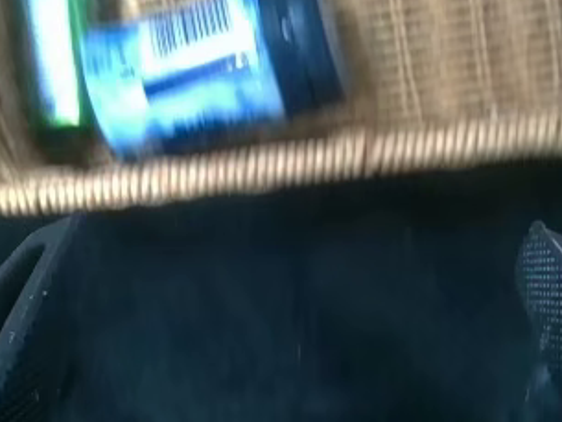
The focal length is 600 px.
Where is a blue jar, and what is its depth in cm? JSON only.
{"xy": [220, 67], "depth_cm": 18.5}
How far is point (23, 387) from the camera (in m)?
0.09
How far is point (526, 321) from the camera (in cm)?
23.6
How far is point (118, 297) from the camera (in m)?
0.25
